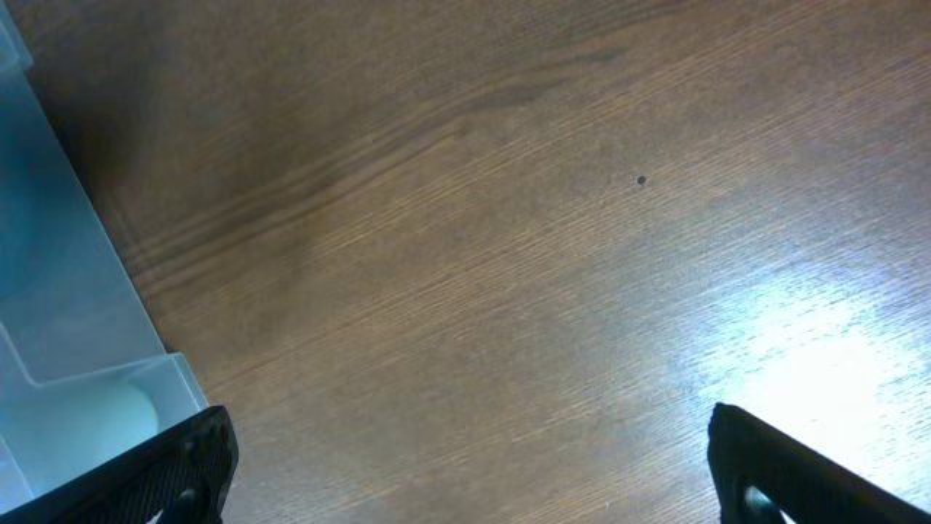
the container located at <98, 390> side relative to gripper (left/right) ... left
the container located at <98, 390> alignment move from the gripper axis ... left 20.0 cm, down 10.0 cm
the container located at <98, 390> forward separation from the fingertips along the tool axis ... 13.0 cm
